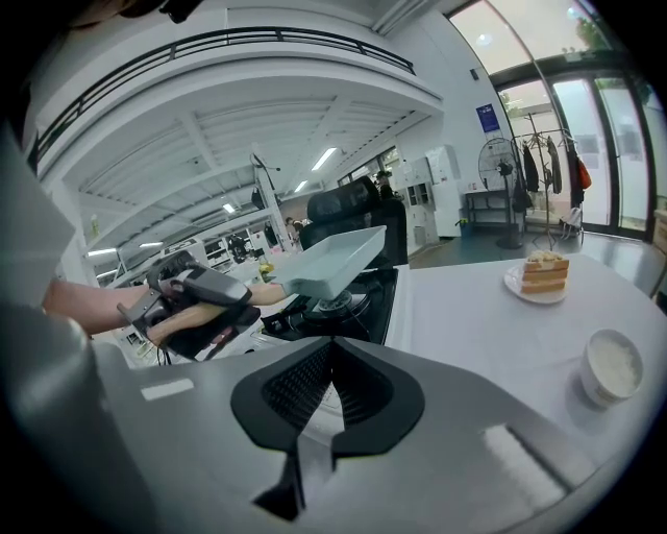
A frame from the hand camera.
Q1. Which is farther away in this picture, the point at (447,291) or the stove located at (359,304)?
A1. point at (447,291)

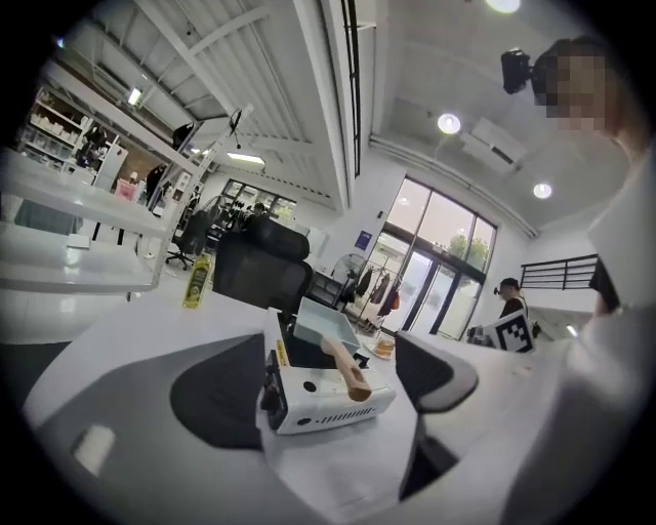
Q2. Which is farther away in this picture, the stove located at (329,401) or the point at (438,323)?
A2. point at (438,323)

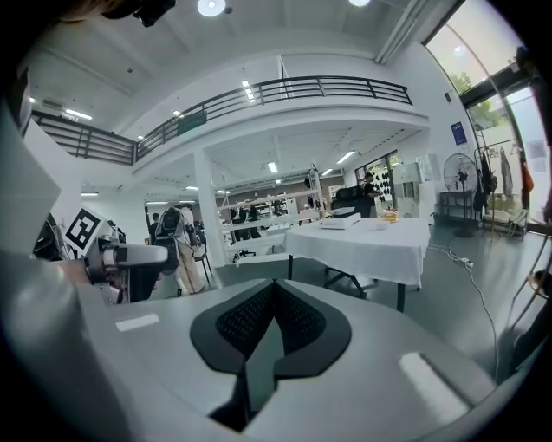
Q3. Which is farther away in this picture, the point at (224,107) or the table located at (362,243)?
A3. point at (224,107)

